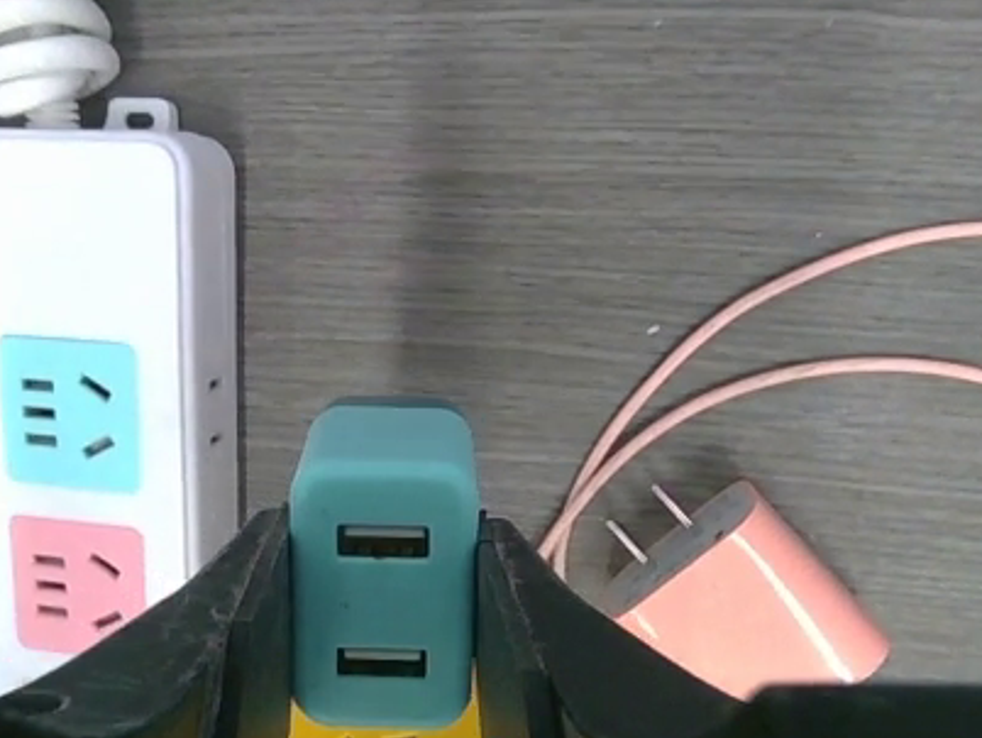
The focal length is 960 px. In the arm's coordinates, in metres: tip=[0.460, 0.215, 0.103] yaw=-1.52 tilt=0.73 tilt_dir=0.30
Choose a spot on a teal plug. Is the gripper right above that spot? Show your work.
Teal plug: at (384, 494)
Where the gripper would land: (389, 537)
Gap right in the picture ≈ 0.004 m
Gap up in the picture ≈ 0.012 m
Picture right, in the arm's axes = (cos(yaw), sin(yaw)) = (cos(-1.52), sin(-1.52)) = (0.051, -0.999)
Picture up, in the arm's axes = (-sin(yaw), cos(yaw)) = (0.999, 0.051)
Move = gap right × picture right + gap up × picture up = 0.004 × (0.051, -0.999) + 0.012 × (0.999, 0.051) = (0.012, -0.003) m
Target = tip + move = (0.460, 0.215) + (0.012, -0.003) = (0.472, 0.212) m
Length of the move = √(0.012² + (-0.003)²) = 0.012 m
Lined up (within 0.02 m)? 0.012 < 0.02, so yes
